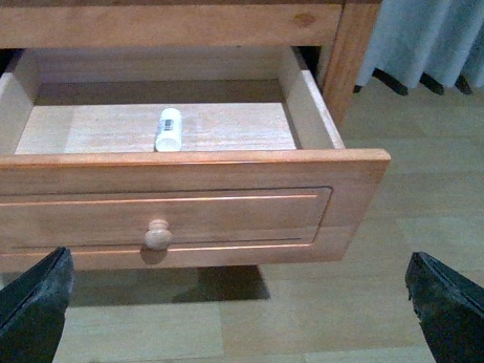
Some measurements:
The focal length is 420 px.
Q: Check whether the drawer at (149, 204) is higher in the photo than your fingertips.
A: Yes
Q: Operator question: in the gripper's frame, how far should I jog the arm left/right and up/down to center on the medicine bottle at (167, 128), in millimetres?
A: Left by 45 mm, down by 112 mm
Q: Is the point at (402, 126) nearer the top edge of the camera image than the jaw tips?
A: Yes
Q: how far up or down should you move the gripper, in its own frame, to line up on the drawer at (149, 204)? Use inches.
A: Down by 4.6 in
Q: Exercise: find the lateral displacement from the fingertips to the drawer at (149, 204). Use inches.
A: Left by 2.0 in
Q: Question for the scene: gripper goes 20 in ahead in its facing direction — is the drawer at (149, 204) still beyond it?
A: No
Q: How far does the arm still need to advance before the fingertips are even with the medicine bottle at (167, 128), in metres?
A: 0.344 m
